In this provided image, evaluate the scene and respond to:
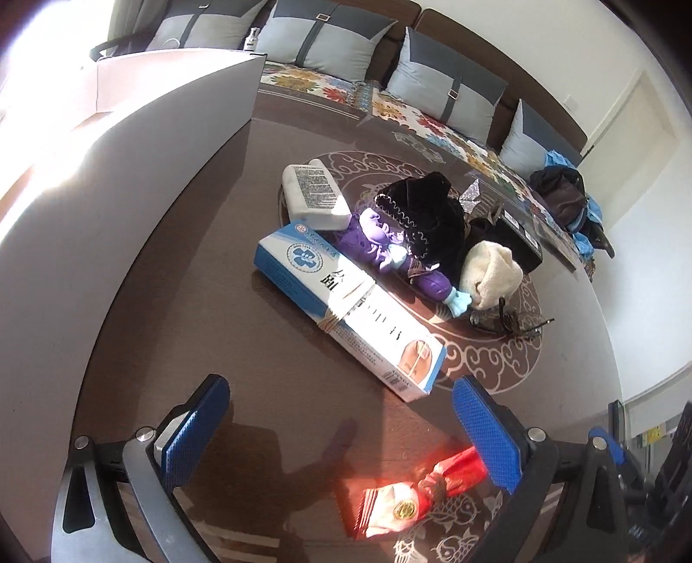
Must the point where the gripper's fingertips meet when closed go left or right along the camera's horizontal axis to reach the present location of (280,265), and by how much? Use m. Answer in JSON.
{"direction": "left", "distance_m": 0.034}

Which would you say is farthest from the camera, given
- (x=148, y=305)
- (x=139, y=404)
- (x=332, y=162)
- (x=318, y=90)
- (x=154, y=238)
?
(x=318, y=90)

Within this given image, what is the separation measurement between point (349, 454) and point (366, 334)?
7.2cm

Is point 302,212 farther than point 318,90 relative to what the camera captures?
No

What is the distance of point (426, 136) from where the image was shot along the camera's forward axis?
2.331 ft

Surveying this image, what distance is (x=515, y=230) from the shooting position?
312 millimetres

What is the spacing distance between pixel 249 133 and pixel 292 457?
1.089 ft

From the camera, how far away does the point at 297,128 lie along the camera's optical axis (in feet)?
1.014

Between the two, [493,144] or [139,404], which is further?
[493,144]

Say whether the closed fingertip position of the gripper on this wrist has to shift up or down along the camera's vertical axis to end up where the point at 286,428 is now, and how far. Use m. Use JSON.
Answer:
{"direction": "down", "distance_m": 0.036}

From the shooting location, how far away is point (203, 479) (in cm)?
10.1

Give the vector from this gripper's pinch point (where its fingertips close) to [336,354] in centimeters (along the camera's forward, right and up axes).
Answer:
(3.5, -0.2, 0.0)

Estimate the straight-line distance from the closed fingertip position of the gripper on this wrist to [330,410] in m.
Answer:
0.034

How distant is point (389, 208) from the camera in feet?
0.652

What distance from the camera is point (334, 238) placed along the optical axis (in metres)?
0.204

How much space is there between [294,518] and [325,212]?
0.653ft

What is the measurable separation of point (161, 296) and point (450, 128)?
4.229ft

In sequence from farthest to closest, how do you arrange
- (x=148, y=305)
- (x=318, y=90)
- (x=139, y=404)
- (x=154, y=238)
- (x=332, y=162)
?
(x=318, y=90)
(x=332, y=162)
(x=154, y=238)
(x=148, y=305)
(x=139, y=404)

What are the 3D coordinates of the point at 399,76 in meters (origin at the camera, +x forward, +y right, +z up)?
(0.844, 0.268, 0.982)

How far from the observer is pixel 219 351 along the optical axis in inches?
5.55

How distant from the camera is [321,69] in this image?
2.660 ft

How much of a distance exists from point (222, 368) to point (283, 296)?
6.2 centimetres

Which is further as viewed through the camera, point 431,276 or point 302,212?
point 431,276

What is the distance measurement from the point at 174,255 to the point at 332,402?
0.144 m

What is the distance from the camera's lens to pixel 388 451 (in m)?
0.143

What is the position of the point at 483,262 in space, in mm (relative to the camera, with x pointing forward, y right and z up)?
(198, 121, 30)

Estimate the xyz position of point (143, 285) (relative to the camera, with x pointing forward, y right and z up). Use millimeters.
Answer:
(140, -128, 9)
